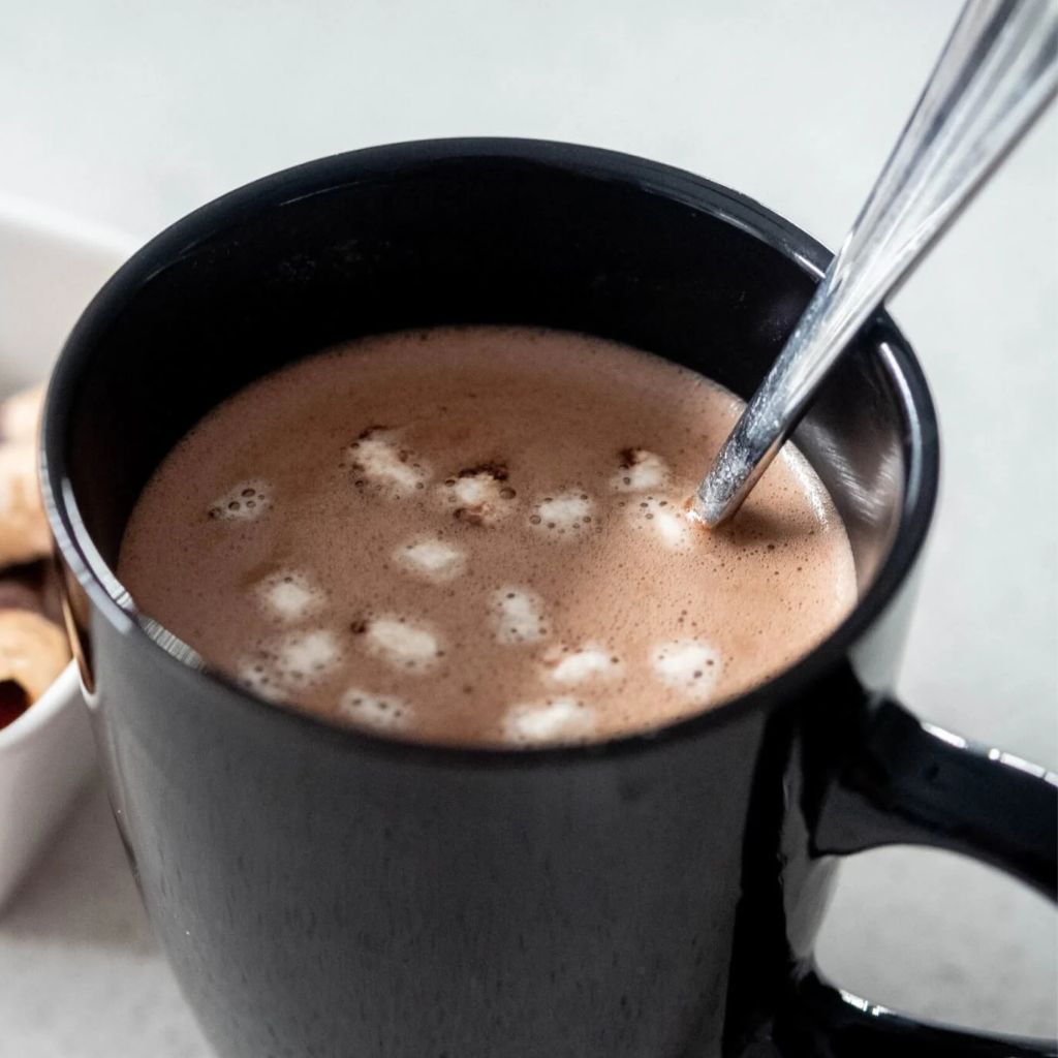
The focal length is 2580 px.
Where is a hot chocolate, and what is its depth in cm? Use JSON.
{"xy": [484, 543], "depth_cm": 26.7}
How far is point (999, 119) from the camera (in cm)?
21.9
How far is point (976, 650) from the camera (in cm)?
33.6
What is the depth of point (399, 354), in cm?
29.5
